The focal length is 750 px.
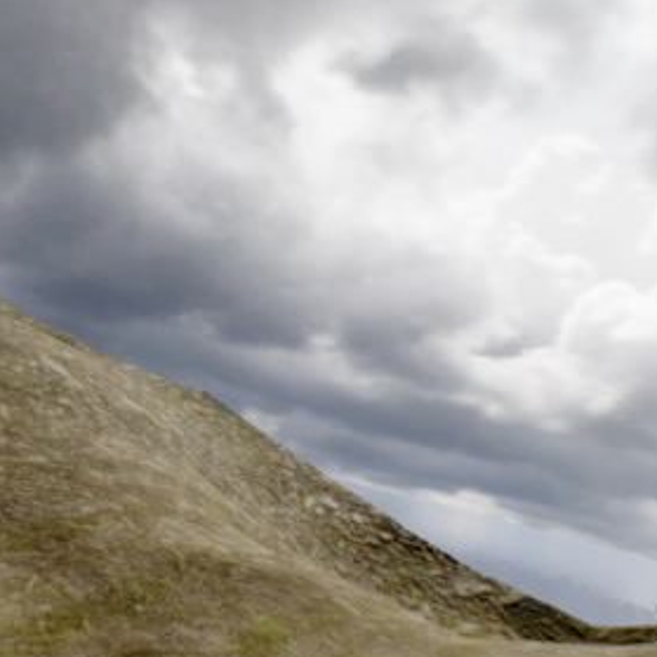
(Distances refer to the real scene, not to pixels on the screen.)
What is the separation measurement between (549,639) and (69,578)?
1052 inches

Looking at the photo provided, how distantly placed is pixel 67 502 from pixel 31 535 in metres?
2.22

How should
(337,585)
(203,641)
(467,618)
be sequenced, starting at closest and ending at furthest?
1. (203,641)
2. (337,585)
3. (467,618)

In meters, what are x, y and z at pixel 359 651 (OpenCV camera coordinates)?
(0.45, 6.68, 15.99)

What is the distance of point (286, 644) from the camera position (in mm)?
15773

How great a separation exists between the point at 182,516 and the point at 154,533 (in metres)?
2.96

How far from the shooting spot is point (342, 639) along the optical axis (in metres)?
16.5

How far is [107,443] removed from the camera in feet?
84.8

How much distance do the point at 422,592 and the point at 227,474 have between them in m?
10.8

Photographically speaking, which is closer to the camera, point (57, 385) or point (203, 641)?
point (203, 641)

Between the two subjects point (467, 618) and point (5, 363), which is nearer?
point (5, 363)

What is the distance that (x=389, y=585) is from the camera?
37.3 metres

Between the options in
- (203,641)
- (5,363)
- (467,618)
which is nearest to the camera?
(203,641)

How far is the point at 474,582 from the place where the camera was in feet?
130

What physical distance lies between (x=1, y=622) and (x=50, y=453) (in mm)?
8716

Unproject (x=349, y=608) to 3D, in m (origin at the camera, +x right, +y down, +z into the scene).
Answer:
(0.31, 6.77, 18.59)

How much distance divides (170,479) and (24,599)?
1075 cm

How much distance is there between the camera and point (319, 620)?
17122 millimetres

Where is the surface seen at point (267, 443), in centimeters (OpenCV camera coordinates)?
(-411, 715, 4595)

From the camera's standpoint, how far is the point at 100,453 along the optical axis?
24554 mm

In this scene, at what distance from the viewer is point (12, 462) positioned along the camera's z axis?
67.9 feet

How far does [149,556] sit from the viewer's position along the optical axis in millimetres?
17955
